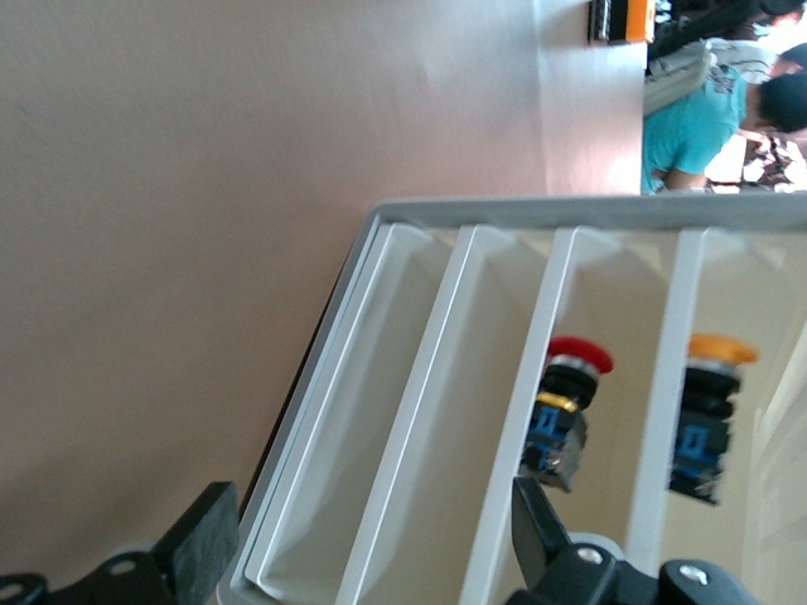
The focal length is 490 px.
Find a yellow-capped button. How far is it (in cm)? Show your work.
Pixel: (713, 411)
Endpoints: (684, 494), (726, 337)
Size in pixels = √((726 − 684)² + (494 − 337)²) = 163 px
Physical size ≈ 7.8 cm
Distance = focal length × physical size ÷ size in pixels = 490 × 7.8 ÷ 163 = 23.4 cm
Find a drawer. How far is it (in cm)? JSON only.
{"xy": [416, 416], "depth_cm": 28.6}
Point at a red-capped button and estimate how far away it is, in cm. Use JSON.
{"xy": [568, 403], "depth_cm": 24.9}
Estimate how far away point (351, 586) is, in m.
0.254
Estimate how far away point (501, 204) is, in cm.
31.0
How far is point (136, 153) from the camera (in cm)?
22.5
